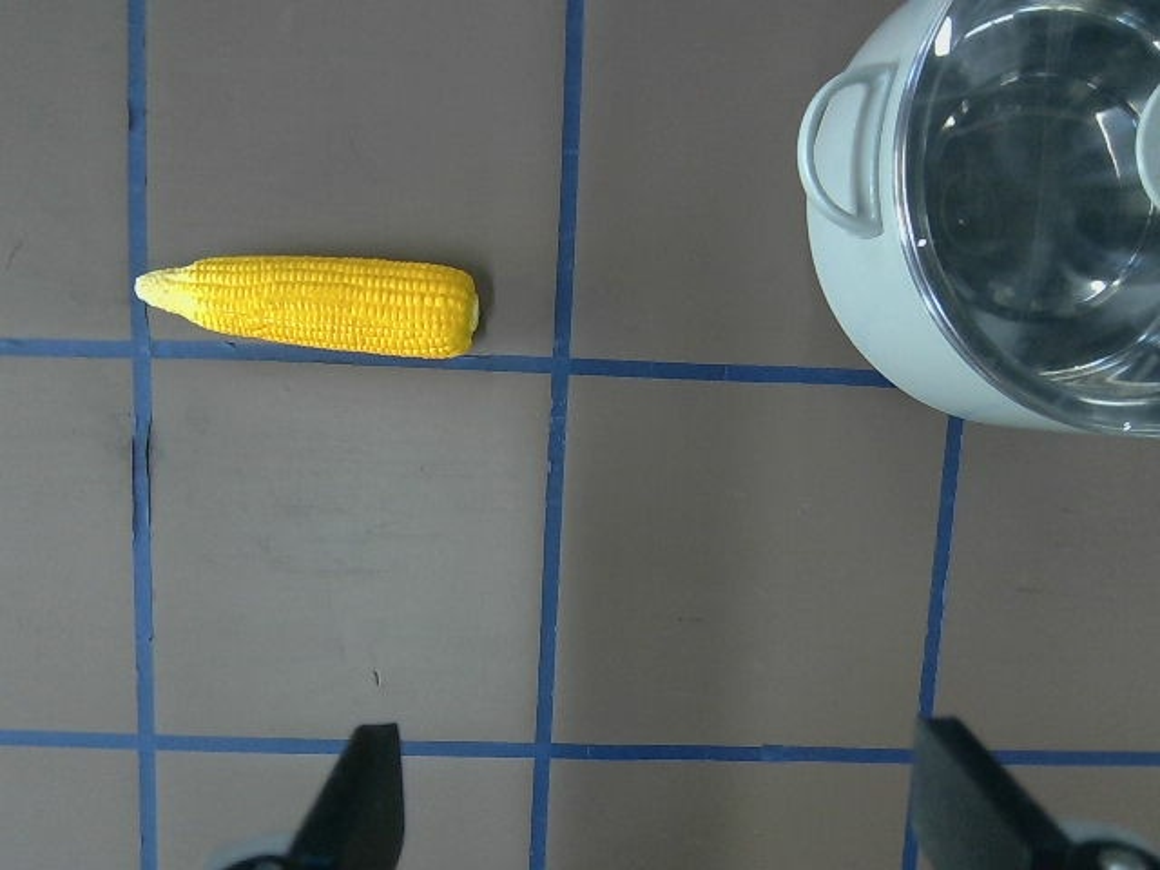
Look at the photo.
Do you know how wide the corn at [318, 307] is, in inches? 1.9
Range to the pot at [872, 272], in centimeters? 39.2
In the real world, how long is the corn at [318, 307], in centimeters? 18.7
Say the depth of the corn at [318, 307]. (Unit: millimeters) 438
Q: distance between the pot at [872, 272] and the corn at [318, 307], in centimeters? 27.8
